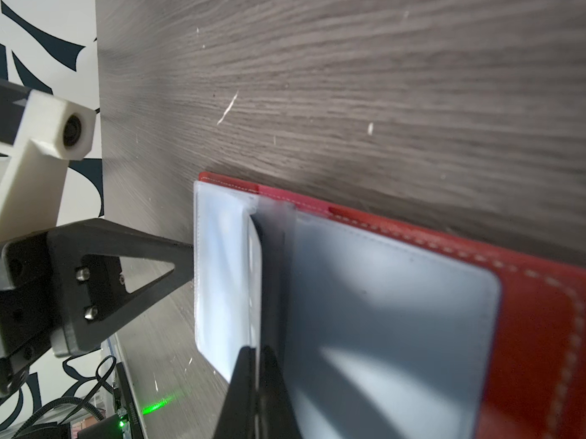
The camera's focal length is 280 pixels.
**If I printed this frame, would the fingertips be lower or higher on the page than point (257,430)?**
Higher.

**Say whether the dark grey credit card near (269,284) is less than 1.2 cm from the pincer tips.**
No.

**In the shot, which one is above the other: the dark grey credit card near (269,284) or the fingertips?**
The dark grey credit card near (269,284).

